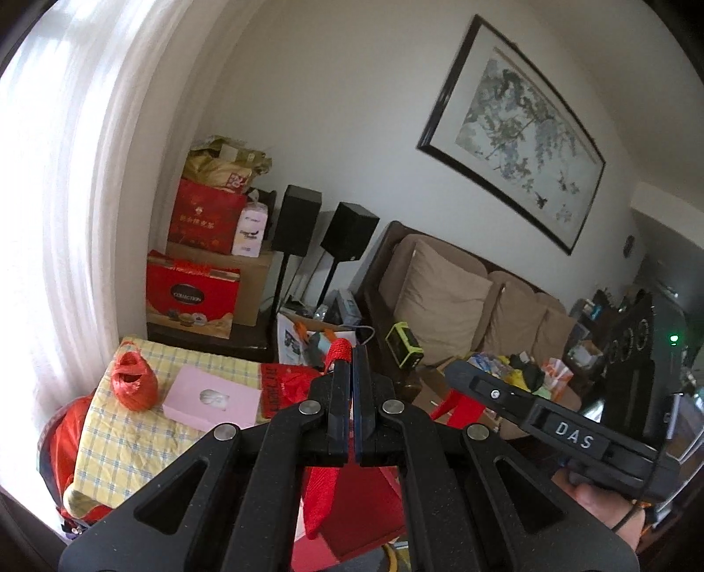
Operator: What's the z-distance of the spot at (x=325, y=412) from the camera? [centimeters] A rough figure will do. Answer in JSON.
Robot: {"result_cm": 7}
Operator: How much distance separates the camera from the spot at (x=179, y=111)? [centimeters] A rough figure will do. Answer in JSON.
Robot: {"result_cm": 47}
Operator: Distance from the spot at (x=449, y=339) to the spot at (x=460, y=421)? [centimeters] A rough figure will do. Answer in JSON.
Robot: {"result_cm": 113}
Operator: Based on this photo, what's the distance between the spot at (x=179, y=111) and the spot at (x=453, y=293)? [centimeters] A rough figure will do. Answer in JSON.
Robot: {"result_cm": 125}
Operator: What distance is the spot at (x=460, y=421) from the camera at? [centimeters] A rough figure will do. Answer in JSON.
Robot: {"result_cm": 16}
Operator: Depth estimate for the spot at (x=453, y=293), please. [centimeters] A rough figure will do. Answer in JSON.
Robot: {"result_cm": 120}
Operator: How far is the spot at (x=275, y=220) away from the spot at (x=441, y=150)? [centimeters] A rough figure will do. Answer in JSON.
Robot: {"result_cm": 86}
